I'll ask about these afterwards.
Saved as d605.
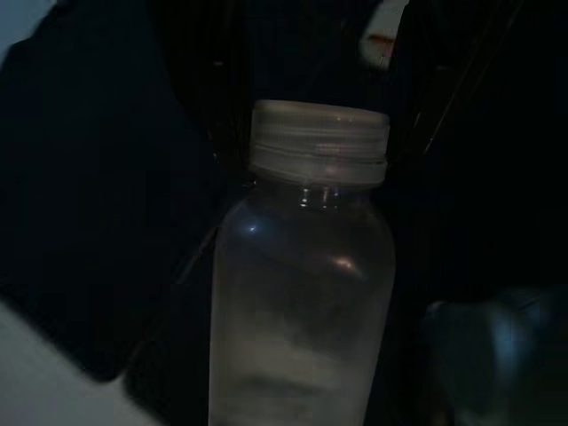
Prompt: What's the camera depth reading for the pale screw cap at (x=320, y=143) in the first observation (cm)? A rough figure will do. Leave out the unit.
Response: 8

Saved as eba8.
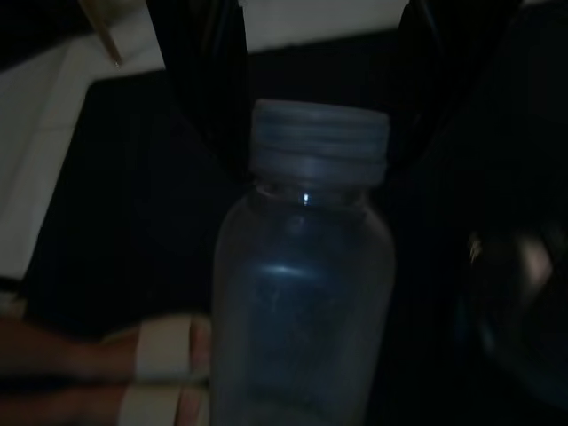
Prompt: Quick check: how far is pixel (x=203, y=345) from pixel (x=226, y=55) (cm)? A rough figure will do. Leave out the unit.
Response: 39

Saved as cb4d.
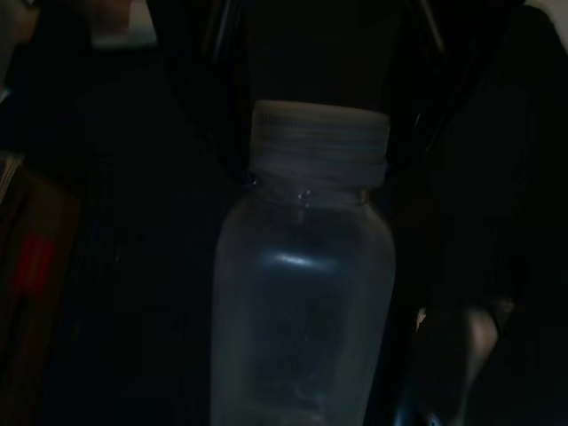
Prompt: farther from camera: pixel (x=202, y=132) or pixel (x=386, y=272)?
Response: pixel (x=386, y=272)

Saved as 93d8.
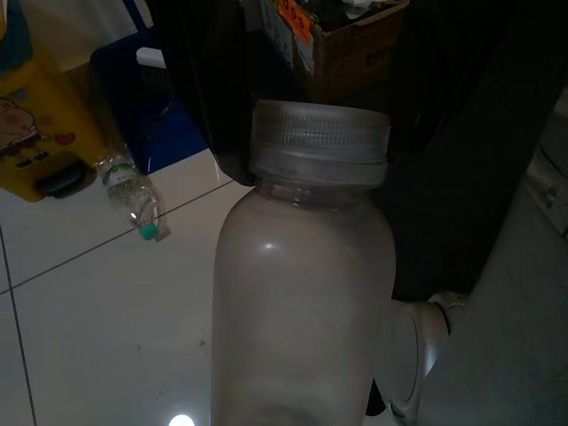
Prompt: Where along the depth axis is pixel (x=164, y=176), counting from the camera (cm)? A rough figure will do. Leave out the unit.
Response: 61

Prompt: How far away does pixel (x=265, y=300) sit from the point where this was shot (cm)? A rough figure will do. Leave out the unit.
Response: 10

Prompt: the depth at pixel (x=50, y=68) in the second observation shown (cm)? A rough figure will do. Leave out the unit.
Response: 80

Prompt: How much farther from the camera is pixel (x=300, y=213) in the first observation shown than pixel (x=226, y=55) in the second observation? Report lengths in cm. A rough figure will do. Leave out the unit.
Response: 2

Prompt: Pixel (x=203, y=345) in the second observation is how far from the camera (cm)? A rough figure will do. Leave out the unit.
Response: 41

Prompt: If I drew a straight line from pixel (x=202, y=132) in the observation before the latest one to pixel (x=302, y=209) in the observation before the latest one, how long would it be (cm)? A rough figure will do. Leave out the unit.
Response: 3

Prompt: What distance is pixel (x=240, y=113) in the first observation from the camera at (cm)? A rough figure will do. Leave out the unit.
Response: 8

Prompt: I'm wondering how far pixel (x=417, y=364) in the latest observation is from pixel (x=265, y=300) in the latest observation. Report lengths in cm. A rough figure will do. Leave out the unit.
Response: 21

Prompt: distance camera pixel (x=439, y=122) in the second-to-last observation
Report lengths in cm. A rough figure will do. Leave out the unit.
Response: 7

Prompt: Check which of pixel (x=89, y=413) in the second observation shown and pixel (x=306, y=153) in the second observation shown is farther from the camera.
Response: pixel (x=89, y=413) in the second observation shown

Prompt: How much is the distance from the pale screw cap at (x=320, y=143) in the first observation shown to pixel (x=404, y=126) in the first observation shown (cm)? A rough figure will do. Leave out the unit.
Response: 2

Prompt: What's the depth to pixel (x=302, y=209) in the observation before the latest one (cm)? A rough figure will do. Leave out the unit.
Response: 9

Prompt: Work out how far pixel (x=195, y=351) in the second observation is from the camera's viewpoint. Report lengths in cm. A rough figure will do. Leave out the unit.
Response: 41

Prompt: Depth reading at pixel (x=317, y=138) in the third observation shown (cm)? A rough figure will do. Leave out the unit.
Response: 8

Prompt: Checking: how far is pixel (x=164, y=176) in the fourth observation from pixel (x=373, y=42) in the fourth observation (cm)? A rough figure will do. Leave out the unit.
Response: 40

